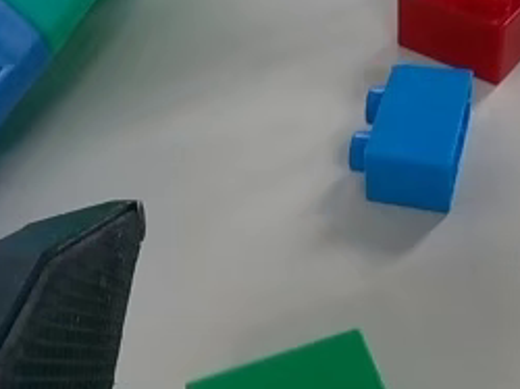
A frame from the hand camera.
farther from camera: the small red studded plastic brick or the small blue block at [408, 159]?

the small red studded plastic brick

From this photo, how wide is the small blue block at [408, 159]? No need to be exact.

2 cm

